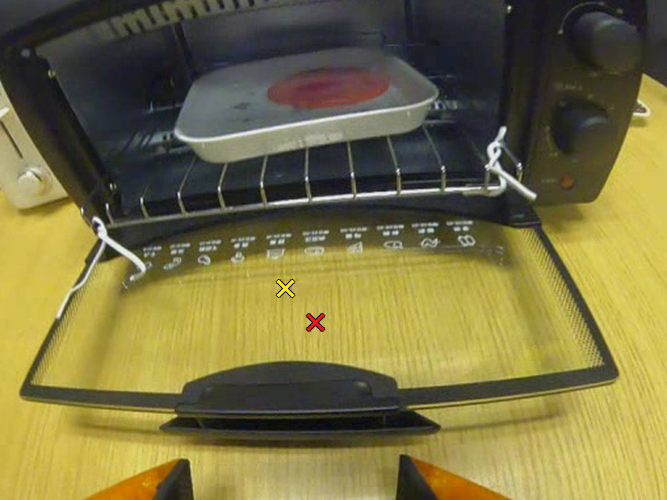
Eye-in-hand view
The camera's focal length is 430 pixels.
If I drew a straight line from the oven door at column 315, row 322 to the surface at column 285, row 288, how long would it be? 0.030 meters
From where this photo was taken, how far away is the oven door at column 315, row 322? 0.221 meters
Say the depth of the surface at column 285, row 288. 0.238 meters
